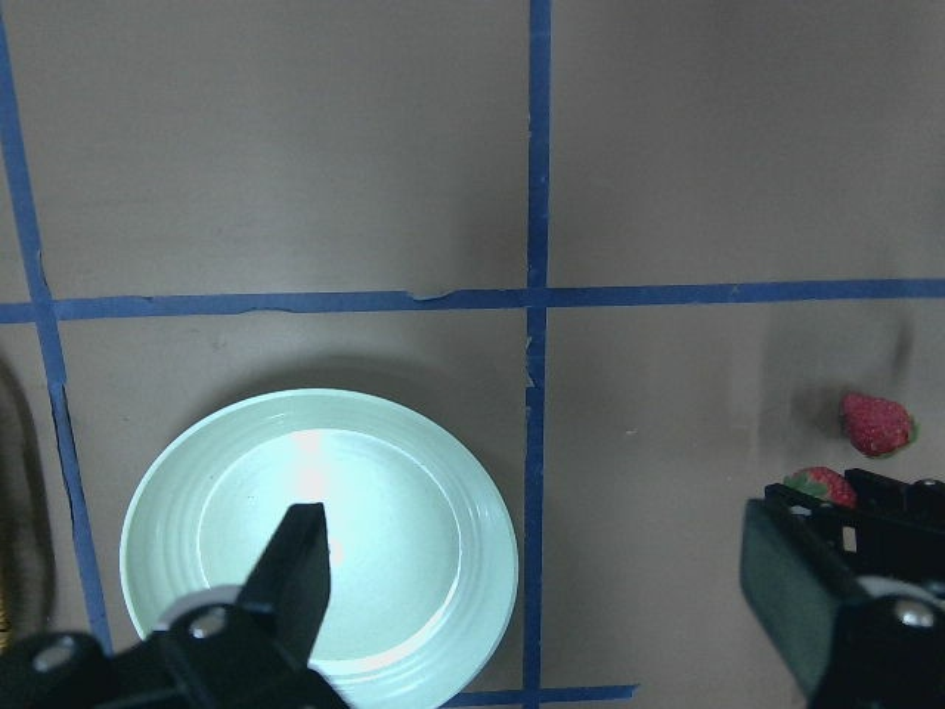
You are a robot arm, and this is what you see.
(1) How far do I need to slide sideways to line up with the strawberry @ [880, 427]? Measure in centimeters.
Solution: 18.2 cm right
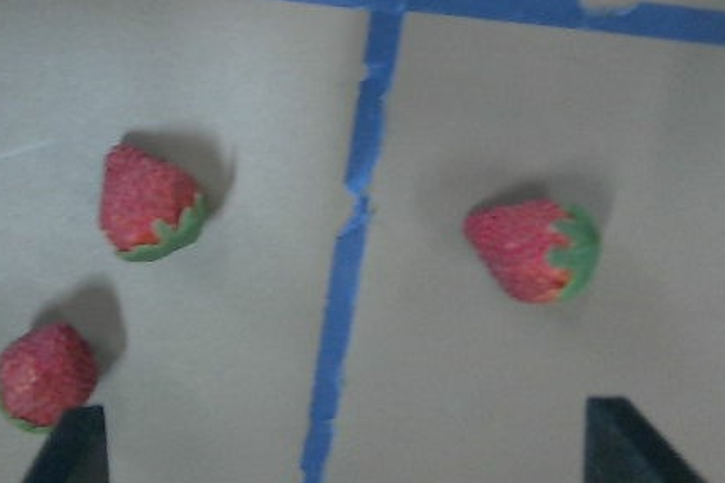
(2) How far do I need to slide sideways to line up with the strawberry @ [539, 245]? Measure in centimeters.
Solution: 5.9 cm right
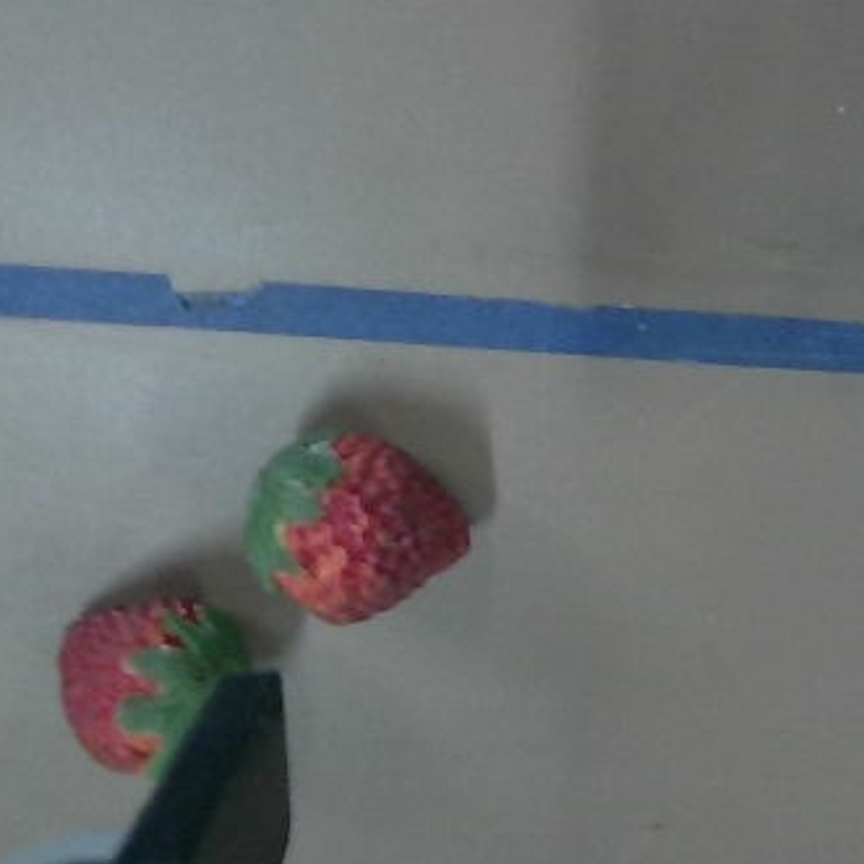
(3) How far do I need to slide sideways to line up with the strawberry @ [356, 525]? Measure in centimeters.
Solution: 4.5 cm left
